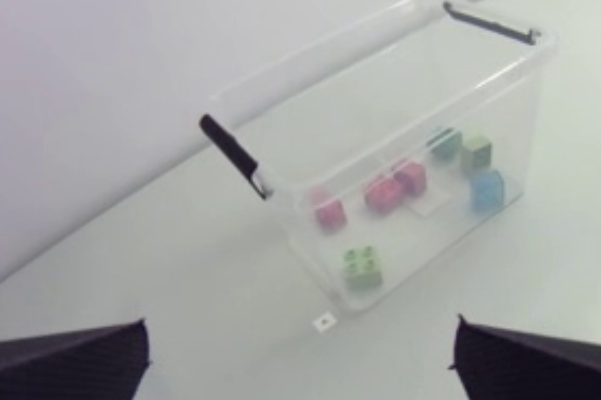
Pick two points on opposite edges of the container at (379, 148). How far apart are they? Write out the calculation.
Physical span ≈ 23.5 cm
Edge pixels: (339, 30), (481, 224)
Span in the image = √((481 − 339)² + (224 − 30)²) = 240 px
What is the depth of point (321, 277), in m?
0.48
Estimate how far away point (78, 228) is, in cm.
67.7
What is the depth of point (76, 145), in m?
0.62
